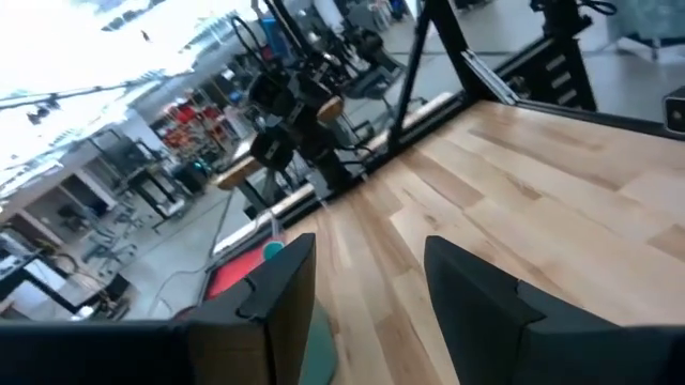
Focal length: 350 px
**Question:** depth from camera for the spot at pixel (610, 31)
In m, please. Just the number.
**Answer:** 2.27

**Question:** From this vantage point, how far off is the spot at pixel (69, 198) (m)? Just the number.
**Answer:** 4.61

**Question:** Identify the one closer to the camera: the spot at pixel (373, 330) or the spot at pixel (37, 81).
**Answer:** spot at pixel (373, 330)

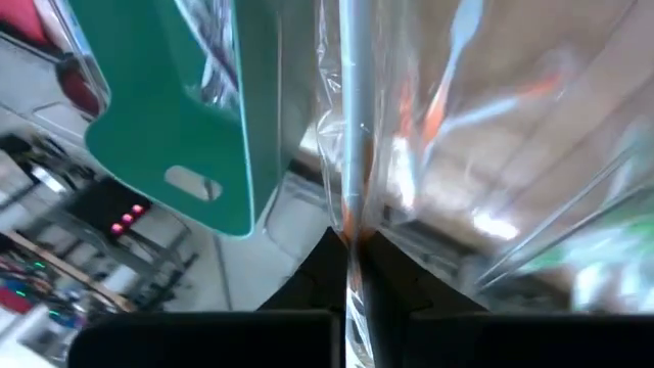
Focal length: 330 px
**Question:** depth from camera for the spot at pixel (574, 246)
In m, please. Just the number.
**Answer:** 0.27

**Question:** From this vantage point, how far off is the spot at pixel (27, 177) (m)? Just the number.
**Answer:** 3.38

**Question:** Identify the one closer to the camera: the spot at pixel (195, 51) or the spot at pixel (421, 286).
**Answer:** spot at pixel (421, 286)

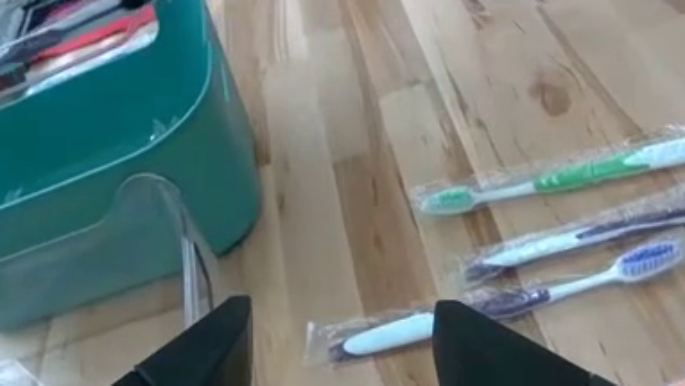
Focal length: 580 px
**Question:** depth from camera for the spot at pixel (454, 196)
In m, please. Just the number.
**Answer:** 0.37

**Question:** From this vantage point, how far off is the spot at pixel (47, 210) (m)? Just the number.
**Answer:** 0.31

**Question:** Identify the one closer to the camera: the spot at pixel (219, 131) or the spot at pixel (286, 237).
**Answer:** spot at pixel (219, 131)

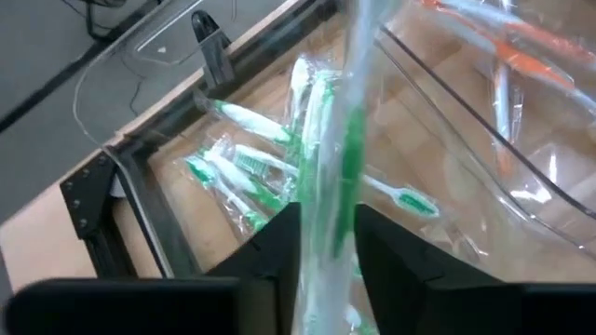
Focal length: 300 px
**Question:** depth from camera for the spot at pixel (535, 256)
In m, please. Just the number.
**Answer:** 0.19

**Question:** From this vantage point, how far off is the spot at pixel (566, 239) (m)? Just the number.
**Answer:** 0.19

